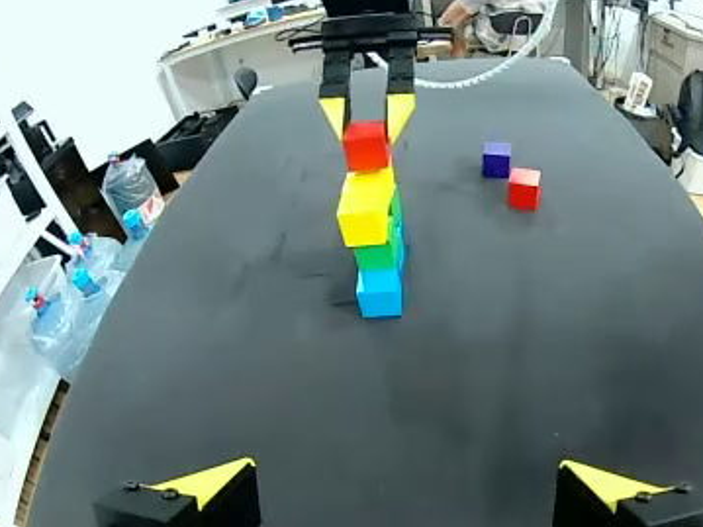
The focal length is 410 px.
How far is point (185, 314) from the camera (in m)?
0.365
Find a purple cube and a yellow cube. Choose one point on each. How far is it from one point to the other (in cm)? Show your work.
Purple cube: pixel (496, 155), depth ≈ 41.8 cm
Yellow cube: pixel (367, 198), depth ≈ 28.4 cm
Offset across the image ≈ 15.6 cm
Depth offset = 41.8 − 28.4 = 13.4 cm
Straight-line distance = √(offset across the image² + depth offset²) = √(15.6² + 13.4²) = 20.6 cm
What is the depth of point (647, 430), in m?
0.240
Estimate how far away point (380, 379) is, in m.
0.295
